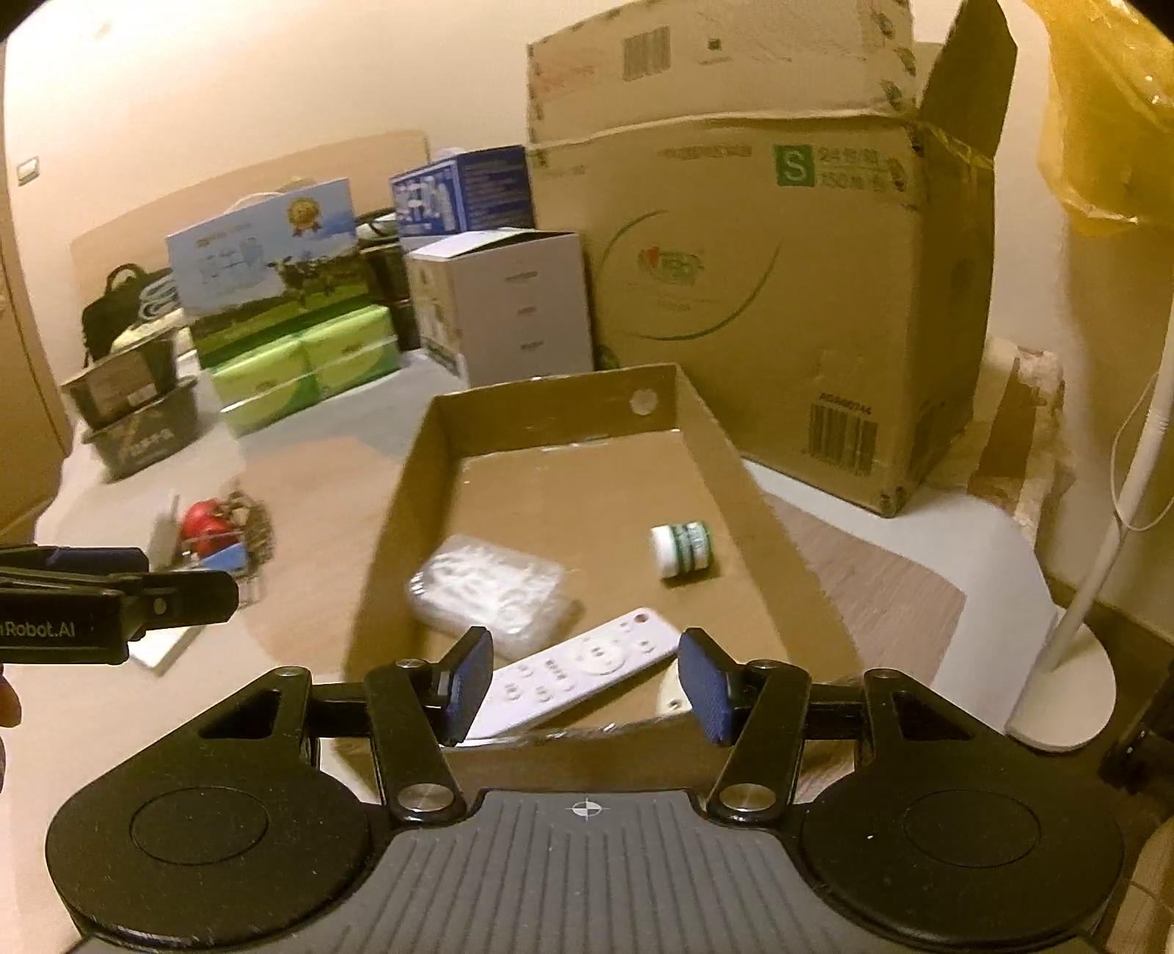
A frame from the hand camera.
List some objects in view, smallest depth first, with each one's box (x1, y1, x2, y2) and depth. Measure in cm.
white power strip: [656, 660, 691, 716]; 24.0 cm
white power strip: [468, 608, 680, 740]; 25.5 cm
clear plastic container: [408, 535, 570, 660]; 29.6 cm
large brown cardboard box: [529, 0, 1016, 515]; 31.0 cm
red fruit: [181, 500, 238, 558]; 38.0 cm
large brown cardboard box: [345, 365, 860, 727]; 44.4 cm
white cardboard box: [408, 229, 593, 387]; 45.4 cm
blue milk carton box: [390, 145, 534, 240]; 51.5 cm
black plastic food container: [83, 376, 199, 480]; 59.2 cm
blue milk carton box: [167, 179, 370, 368]; 60.0 cm

